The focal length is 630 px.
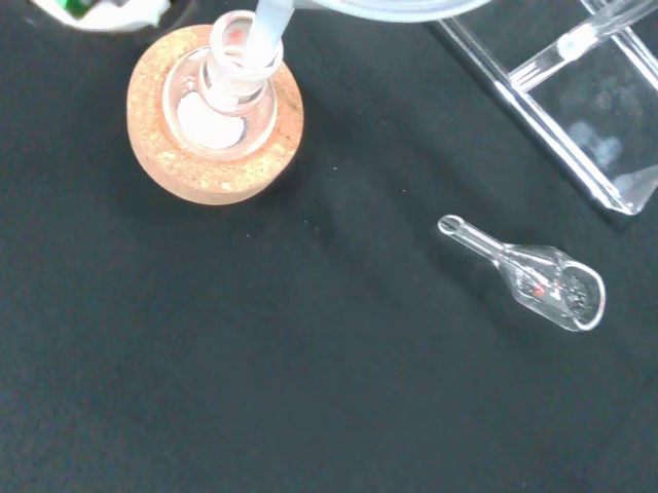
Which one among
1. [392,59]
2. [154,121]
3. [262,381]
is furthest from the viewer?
[392,59]

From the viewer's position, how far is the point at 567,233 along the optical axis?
1.223 ft

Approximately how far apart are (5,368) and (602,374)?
313 millimetres

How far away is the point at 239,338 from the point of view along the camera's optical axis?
11.90 inches

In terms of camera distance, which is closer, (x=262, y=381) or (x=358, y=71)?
(x=262, y=381)

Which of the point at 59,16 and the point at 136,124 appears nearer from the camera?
the point at 136,124

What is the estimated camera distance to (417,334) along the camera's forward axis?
333mm

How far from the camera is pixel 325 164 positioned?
329 millimetres

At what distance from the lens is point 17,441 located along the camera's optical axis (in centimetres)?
26.7

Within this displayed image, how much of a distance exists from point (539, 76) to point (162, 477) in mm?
302

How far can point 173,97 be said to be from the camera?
274 mm

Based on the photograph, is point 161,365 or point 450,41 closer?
point 161,365

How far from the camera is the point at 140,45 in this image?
0.305m

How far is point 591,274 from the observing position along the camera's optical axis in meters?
0.346

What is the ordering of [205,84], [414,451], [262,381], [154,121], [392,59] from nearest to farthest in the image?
[205,84] → [154,121] → [262,381] → [414,451] → [392,59]

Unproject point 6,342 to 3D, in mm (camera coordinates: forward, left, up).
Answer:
(270, 139, -41)

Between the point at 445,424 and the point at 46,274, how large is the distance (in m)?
0.209

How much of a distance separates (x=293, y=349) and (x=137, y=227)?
0.095 metres

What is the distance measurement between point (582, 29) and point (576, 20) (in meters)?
0.036

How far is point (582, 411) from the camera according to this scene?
1.181ft

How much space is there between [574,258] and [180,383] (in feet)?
0.769

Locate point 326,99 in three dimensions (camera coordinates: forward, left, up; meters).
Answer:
(0.334, 0.003, 0.079)

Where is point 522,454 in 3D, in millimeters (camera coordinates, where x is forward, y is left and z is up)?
(344, -104, -113)
